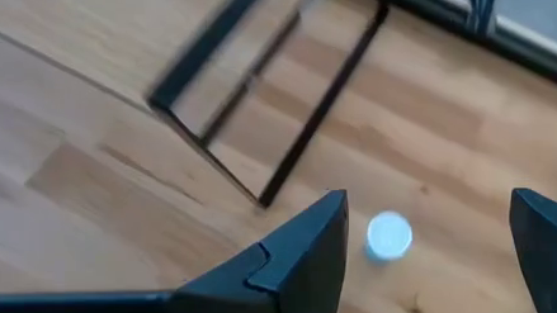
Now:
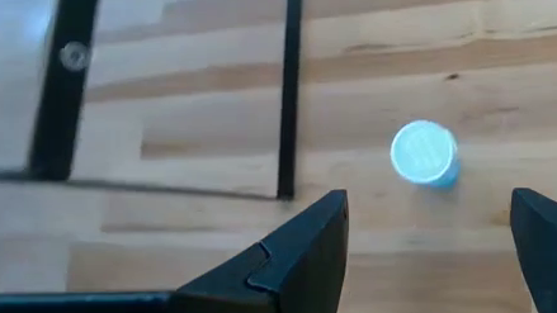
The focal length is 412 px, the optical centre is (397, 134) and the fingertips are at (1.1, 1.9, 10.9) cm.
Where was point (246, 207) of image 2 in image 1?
[229, 195]
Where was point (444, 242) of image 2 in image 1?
[359, 300]
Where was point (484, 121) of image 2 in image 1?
[427, 230]
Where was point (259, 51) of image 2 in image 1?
[303, 89]
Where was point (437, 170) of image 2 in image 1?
[393, 252]
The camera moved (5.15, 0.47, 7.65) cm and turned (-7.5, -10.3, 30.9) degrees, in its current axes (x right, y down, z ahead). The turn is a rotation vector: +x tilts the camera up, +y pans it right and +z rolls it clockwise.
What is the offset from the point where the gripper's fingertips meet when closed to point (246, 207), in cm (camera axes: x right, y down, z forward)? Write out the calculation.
Match in image 1: (229, 195)
Lens distortion: small
Corrected for the turn = (229, 195) rotated by (7.5, 10.3, -30.9) degrees = (347, 195)
Shift in x = 347 - 246 = 101 px
Pixels from centre = 347 - 397 = -50 px
Depth = (focal length · move right - pixels from centre · move ahead) / shift = (412 · 5.15 - (-50) · 7.65) / 101 = (2121.8 - (-382.5)) / 101 = 2504.3 / 101 = 24.8 cm
Right of the camera = (x - centre x) · depth / focal length = (246 - 397) · 24.8 / 412 = -9.1 cm
Down from the camera = (y - centre y) · depth / focal length = (207 - 134) · 24.8 / 412 = 4.4 cm
From the fingertips = (right, down, depth) - fingertips = (-9.1, 4.4, 24.8) - (1.1, 1.9, 10.9) = (-10.2, 2.5, 13.9) cm
Is that point where the fingertips would close? no
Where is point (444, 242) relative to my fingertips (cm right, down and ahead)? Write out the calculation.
Match in image 1: (359, 300)
Lens distortion: small
Corrected for the turn = (359, 300) rotated by (7.5, 10.3, -30.9) degrees = (504, 221)
Shift in x = 504 - 444 = 60 px
Pixels from centre = 504 - 397 = 107 px
Depth = (focal length · move right - pixels from centre · move ahead) / shift = (412 · 5.15 - 107 · 7.65) / 60 = (2121.8 - 818.55) / 60 = 1303.25 / 60 = 21.7 cm
Right of the camera = (x - centre x) · depth / focal length = (444 - 397) · 21.7 / 412 = 2.5 cm
Down from the camera = (y - centre y) · depth / focal length = (242 - 134) · 21.7 / 412 = 5.7 cm
From the fingertips = (right, down, depth) - fingertips = (2.5, 5.7, 21.7) - (1.1, 1.9, 10.9) = (1.4, 3.8, 10.8) cm
Is that point where the fingertips would close? no
